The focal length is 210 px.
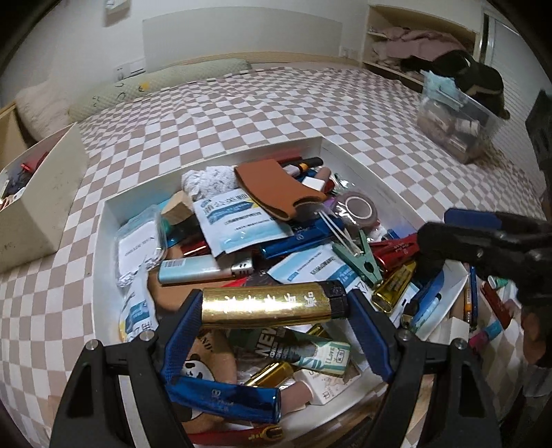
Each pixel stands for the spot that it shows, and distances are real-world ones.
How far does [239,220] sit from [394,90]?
1.15 m

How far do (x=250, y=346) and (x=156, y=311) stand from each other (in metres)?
0.08

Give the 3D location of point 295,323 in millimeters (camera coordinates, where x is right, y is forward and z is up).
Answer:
(11, 103, -46)

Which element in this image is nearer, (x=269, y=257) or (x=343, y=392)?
(x=343, y=392)

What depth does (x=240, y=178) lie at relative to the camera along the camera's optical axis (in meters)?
0.21

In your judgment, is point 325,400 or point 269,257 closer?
point 325,400

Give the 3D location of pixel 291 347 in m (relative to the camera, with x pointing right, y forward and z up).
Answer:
(0.011, 0.121, -0.071)

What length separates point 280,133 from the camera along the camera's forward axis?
1.224ft

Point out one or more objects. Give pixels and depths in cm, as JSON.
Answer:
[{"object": "gold lighter", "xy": [273, 303], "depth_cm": 10.5}, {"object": "white tray", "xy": [359, 165], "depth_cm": 24.2}]

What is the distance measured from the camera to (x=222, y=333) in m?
0.13

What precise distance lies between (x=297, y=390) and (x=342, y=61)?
165.3cm

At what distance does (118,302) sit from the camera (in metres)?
0.15

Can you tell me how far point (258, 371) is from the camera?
0.12 metres

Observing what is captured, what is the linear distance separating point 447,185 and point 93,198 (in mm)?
660

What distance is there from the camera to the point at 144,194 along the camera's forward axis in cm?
21.6

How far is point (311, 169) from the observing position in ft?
0.90

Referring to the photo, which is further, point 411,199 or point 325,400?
point 411,199

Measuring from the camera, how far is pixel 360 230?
17.9 cm
